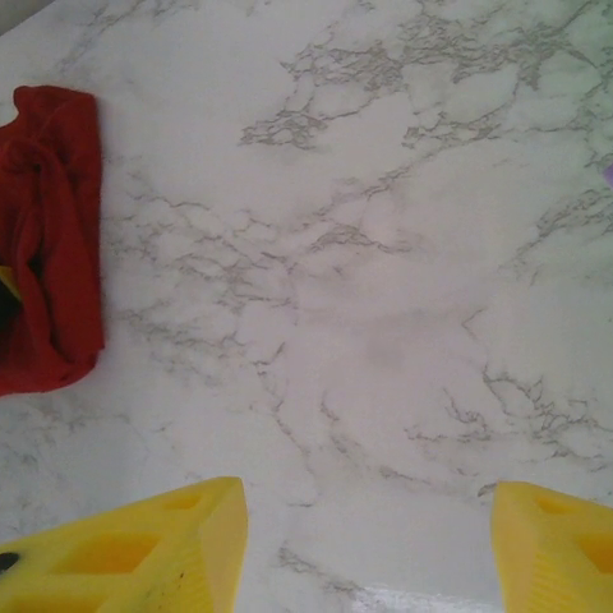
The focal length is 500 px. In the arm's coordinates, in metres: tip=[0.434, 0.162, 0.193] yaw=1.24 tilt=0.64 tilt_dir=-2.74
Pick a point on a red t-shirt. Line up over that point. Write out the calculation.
Red t-shirt: at (47, 256)
Going straight down, the gripper lands at: (527, 392)
Gap right in the image ≈ -0.343 m
Gap up in the image ≈ 0.085 m
Image right, in the arm's axes = (cos(yaw), sin(yaw)) = (cos(1.24), sin(1.24)) = (0.325, 0.946)
Image up, in the arm's axes = (-sin(yaw), cos(yaw)) = (-0.946, 0.325)
Move = gap right × image right + gap up × image up = -0.343 × (0.325, 0.946) + 0.085 × (-0.946, 0.325) = (-0.192, -0.297) m
Goal = tip + move = (0.434, 0.162) + (-0.192, -0.297) = (0.242, -0.135) m
Distance to move = √((-0.192)² + (-0.297)²) = 0.354 m
Lined up before the move (within 0.02 m)? 0.354 ≥ 0.02, so no
